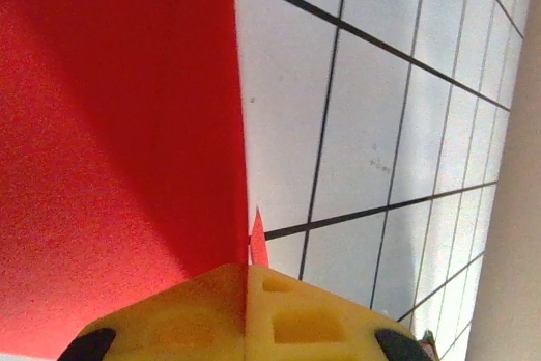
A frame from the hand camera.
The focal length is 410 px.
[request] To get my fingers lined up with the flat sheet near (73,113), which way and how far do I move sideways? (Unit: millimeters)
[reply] Roughly 44 millimeters to the left for the flat sheet near (73,113).
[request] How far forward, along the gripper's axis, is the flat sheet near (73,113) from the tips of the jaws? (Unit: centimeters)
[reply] Approximately 2.9 centimeters.
